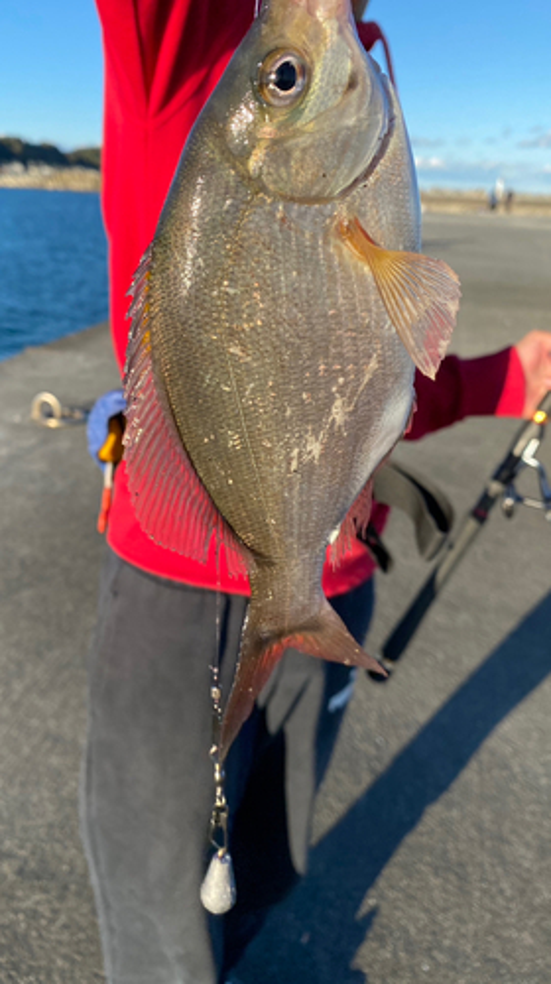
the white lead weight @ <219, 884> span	0.022 m
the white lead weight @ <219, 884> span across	0.011 m
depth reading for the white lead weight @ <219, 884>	0.271 m
